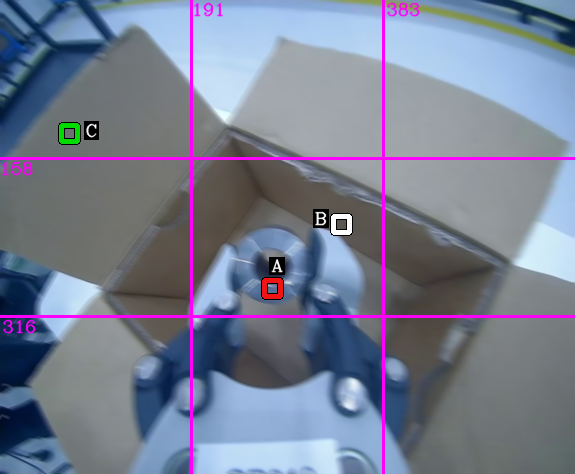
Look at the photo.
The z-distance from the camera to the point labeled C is 167mm.
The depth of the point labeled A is 103mm.
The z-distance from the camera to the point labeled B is 287mm.
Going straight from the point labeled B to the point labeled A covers 206mm.
